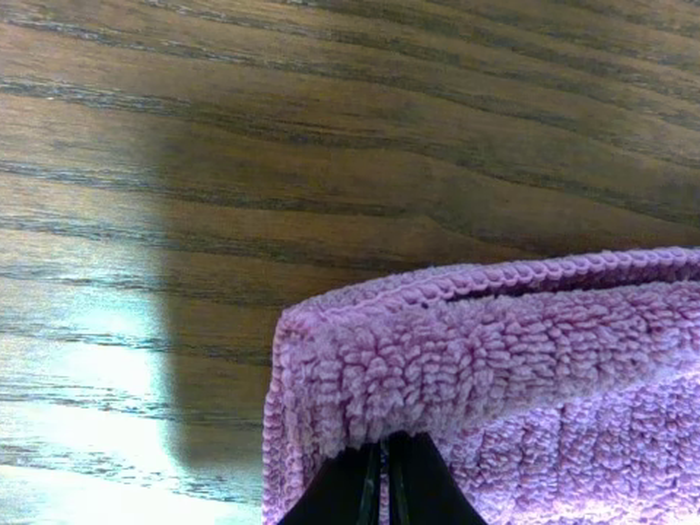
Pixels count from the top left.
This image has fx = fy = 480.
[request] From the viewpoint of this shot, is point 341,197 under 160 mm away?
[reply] yes
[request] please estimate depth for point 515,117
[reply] 85 mm
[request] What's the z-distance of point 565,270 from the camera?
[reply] 87 mm
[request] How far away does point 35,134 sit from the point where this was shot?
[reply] 79 mm
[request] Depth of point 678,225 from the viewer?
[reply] 94 mm
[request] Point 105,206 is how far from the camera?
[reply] 83 mm
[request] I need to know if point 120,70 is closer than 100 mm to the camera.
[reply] yes
